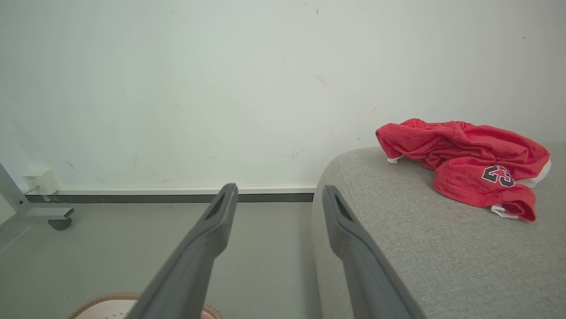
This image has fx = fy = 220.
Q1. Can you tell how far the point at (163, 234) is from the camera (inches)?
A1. 28.2in

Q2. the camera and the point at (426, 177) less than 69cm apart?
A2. yes

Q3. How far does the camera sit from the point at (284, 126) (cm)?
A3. 67.5cm

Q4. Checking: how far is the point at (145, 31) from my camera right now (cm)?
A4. 54.3cm

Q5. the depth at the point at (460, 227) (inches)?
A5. 9.4in

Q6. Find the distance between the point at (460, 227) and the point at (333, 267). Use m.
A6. 0.168m

